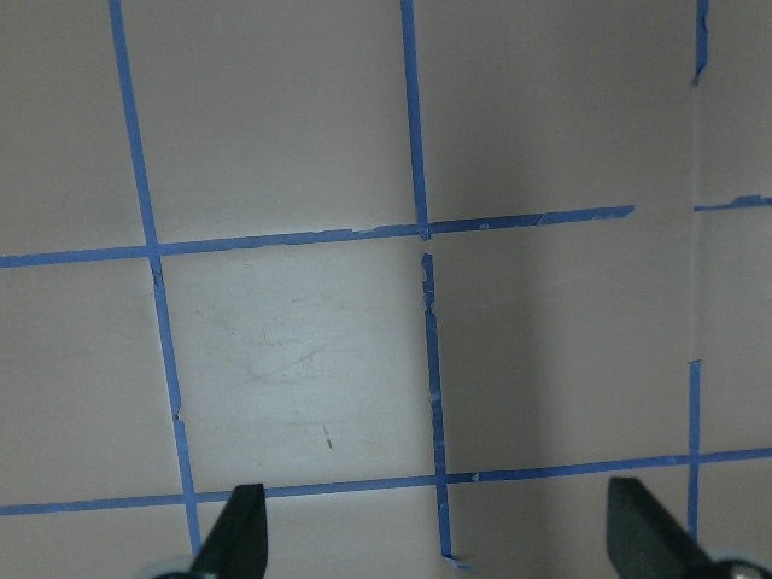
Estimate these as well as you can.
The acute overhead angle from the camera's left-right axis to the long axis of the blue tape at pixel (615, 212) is 5 degrees.
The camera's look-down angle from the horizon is 80 degrees.
